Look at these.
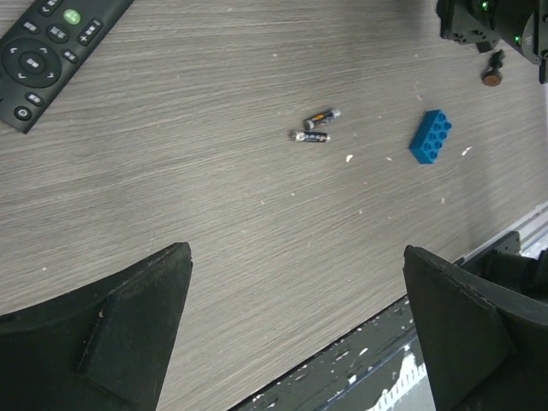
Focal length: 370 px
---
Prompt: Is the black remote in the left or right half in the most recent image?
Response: left

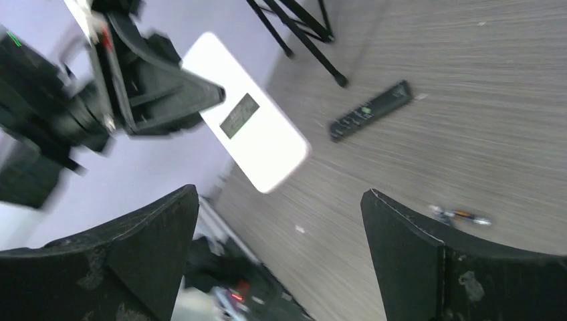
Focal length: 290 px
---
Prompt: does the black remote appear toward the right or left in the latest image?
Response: right

